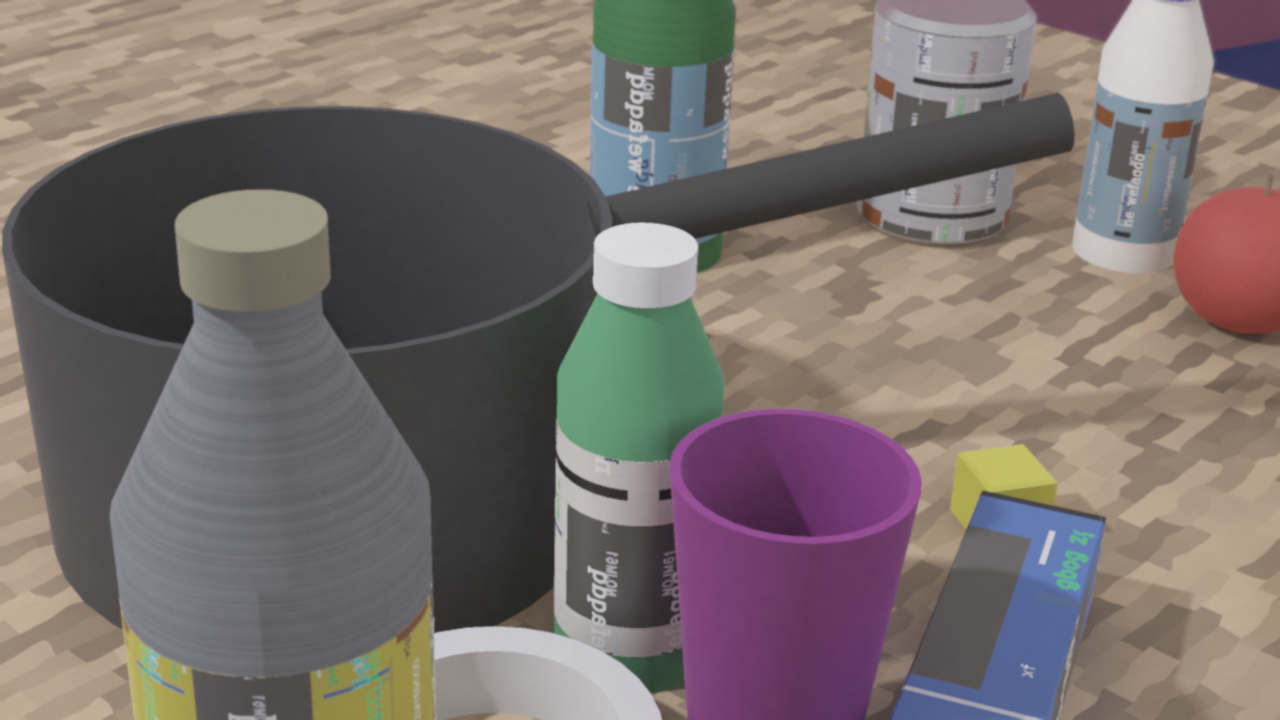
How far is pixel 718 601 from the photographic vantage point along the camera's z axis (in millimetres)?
509

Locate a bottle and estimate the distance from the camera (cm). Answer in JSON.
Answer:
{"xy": [625, 449], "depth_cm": 55.1}

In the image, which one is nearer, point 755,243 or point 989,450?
point 989,450

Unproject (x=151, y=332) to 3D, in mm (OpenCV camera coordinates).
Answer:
(-186, -10, 717)

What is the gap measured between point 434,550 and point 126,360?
0.367 ft

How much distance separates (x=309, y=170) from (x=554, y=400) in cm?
17.9

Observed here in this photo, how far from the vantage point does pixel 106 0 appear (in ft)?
3.858

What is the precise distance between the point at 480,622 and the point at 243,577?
0.244 metres

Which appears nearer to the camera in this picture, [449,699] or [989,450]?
[449,699]

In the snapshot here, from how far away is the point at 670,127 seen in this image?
32.32 inches

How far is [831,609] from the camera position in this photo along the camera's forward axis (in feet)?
1.647

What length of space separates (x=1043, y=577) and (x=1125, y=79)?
32.7 centimetres

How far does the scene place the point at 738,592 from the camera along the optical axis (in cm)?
50.3

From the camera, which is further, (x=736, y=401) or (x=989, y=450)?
(x=736, y=401)

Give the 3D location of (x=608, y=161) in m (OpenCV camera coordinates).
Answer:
(-0.014, -0.089, 0.839)

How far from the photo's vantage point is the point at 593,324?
0.551 m

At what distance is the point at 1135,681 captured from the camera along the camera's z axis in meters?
0.608

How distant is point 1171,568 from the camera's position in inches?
26.19
